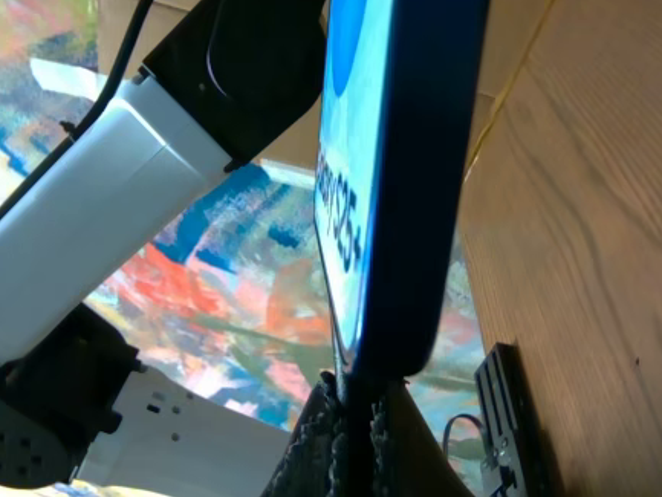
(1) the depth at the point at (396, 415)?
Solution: Maybe 8 cm.
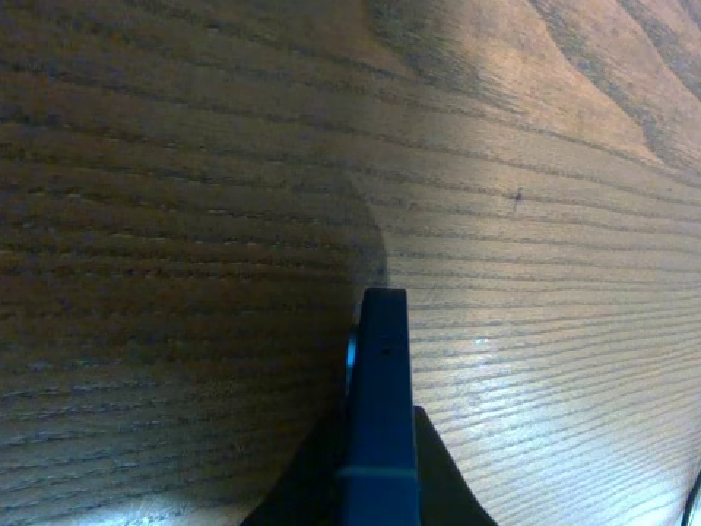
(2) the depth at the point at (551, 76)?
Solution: Maybe 10 cm.
